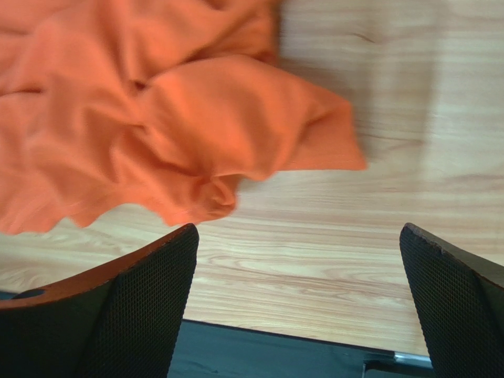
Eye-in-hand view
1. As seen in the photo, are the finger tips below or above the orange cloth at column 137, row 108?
below
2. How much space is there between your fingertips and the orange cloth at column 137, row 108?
144 mm
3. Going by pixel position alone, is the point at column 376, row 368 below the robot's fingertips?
yes
